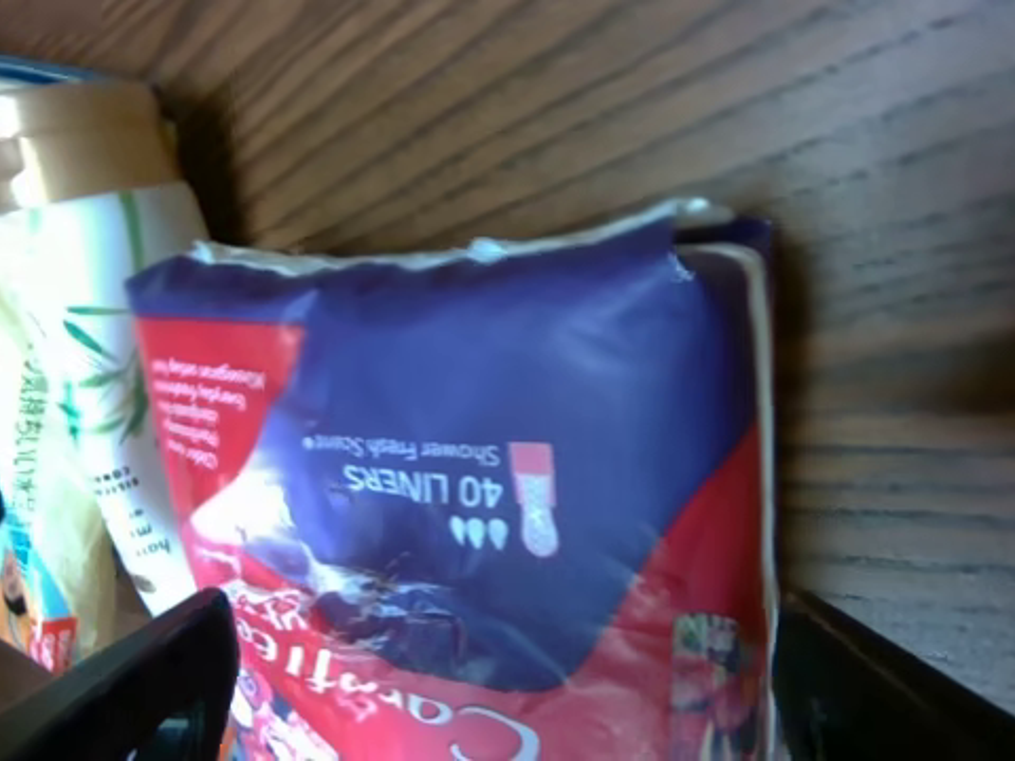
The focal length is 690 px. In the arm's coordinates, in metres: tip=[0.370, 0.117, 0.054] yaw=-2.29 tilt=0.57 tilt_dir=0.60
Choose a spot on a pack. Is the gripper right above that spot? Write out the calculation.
Pack: pixel (464, 487)
Going straight down, the gripper lands at: (519, 609)
Offset right in the image ≈ -0.010 m
Offset up in the image ≈ 0.018 m
Image right, in the arm's axes = (cos(yaw), sin(yaw)) = (cos(-2.29), sin(-2.29)) = (-0.659, -0.752)
Image up, in the arm's axes = (-sin(yaw), cos(yaw)) = (0.752, -0.659)
Move = offset right · image right + offset up · image up = -0.010 · (-0.659, -0.752) + 0.018 · (0.752, -0.659) = (0.020, -0.004) m
Goal = tip + move = (0.370, 0.117) + (0.020, -0.004) = (0.390, 0.113) m
Distance to move = √(0.020² + (-0.004)²) = 0.02040 m
Lined up (within 0.02 m)? 0.02040 ≥ 0.02, so no
